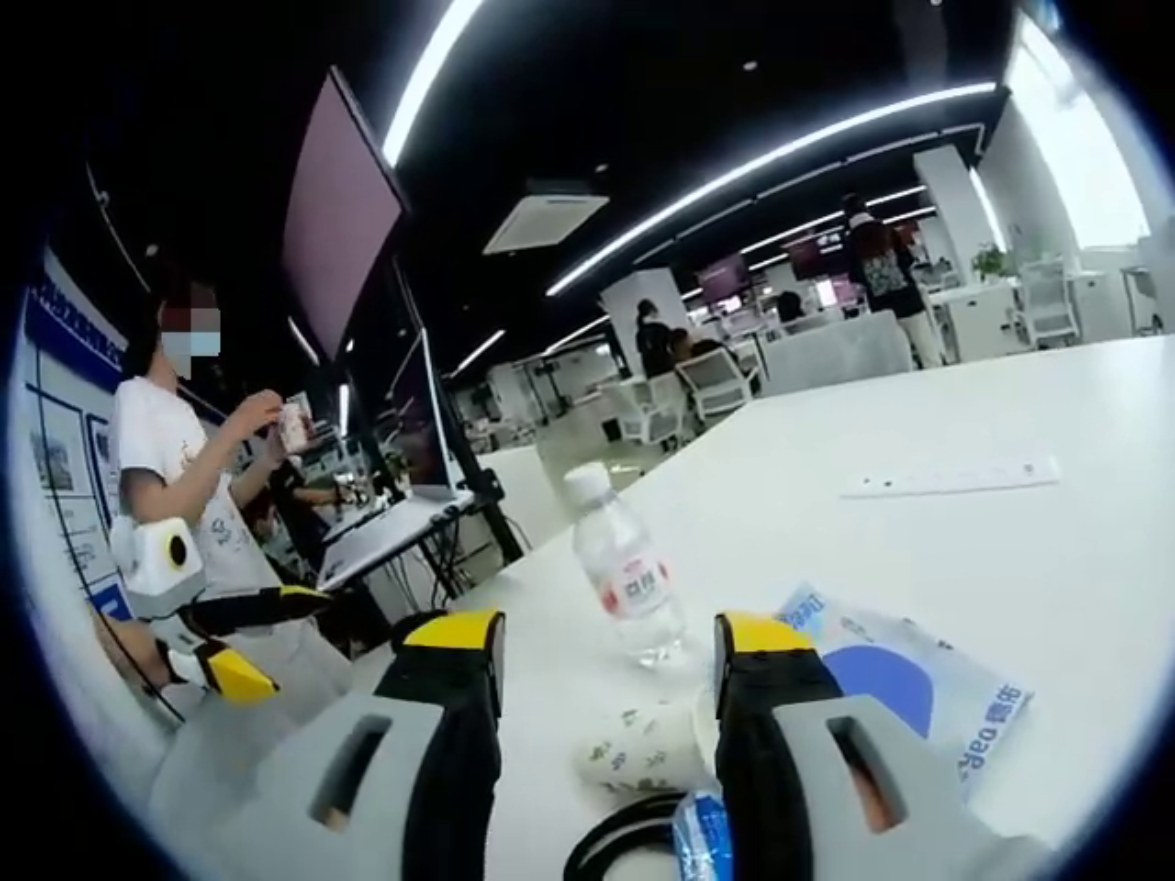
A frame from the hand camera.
- For my lab report, what is the width of the bottle? Answer in a sentence.
- The bottle measures 0.05 metres across.
- Find the distance between the white power strip at (891,485) and the bottle at (621,564). Reply in plain English.
- Straight-line distance, the white power strip at (891,485) to the bottle at (621,564): 0.36 metres.
- between the bottle and the white power strip which is further from camera
Answer in a sentence.
- Looking at the bottle and the white power strip, the one further back is the white power strip.
